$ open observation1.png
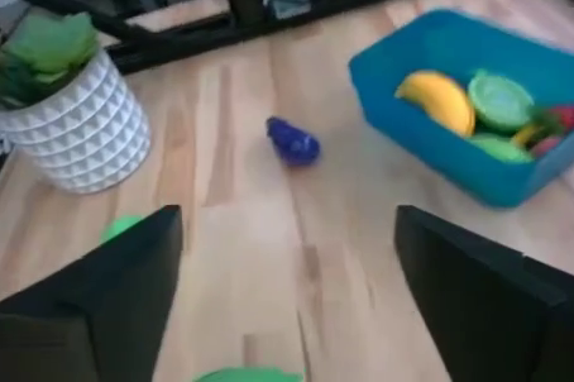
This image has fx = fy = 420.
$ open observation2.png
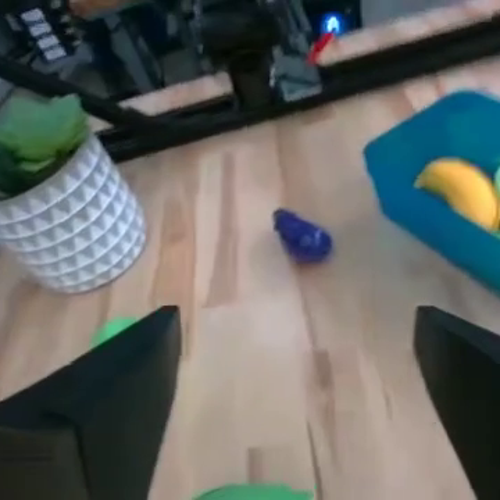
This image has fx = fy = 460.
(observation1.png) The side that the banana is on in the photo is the right.
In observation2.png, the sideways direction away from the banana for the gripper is left.
